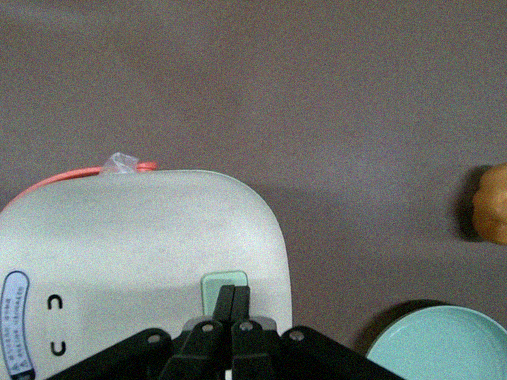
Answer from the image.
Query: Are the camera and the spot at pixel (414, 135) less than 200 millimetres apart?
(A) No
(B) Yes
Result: A
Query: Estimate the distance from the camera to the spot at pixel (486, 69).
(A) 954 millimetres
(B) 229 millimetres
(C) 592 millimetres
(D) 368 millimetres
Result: D
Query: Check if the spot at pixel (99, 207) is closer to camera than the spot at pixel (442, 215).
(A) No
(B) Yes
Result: B
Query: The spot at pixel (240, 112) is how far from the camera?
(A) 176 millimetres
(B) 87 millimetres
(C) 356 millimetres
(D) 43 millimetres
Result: C
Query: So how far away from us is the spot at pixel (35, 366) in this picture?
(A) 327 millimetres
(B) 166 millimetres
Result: B
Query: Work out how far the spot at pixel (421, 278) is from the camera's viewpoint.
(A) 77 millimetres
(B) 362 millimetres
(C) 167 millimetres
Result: B
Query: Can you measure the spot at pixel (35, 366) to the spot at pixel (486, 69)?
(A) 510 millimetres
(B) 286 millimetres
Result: A
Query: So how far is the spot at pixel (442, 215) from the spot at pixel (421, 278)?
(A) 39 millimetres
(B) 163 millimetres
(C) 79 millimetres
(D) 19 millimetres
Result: C
